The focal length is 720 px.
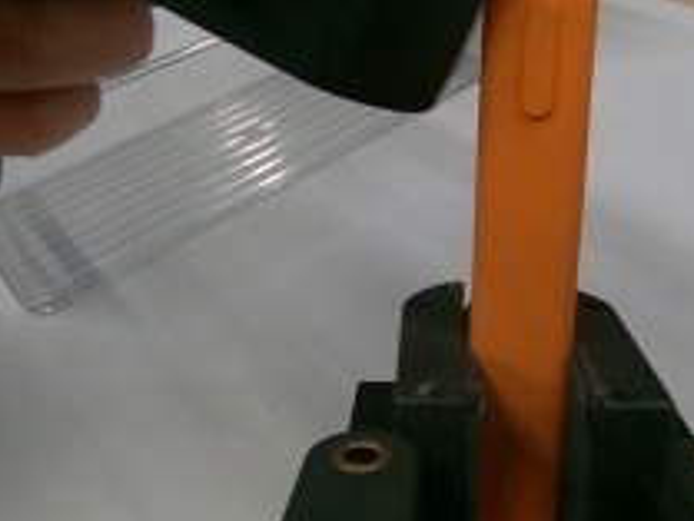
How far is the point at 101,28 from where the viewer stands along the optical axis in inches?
6.87

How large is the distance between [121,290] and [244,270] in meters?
0.048

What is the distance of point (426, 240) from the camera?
28.2cm

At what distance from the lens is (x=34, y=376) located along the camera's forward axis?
26.4 cm

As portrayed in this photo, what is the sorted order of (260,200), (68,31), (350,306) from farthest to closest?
(260,200) → (350,306) → (68,31)

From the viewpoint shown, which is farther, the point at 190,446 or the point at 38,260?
the point at 38,260

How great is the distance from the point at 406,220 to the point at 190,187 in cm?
10.4

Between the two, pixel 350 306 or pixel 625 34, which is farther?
pixel 625 34

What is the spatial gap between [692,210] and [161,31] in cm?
34.9

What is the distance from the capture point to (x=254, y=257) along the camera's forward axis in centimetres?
29.3

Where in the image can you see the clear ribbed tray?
(210, 190)

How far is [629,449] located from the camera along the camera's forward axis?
0.225 ft

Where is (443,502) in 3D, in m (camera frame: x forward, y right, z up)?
(0.071, 0.010, -0.025)

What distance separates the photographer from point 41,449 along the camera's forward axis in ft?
0.784

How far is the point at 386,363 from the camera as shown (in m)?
0.239

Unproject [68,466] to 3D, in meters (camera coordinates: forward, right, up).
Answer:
(0.232, -0.086, -0.064)

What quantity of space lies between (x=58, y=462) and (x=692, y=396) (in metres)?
0.197

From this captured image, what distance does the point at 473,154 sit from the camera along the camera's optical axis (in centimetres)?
31.9
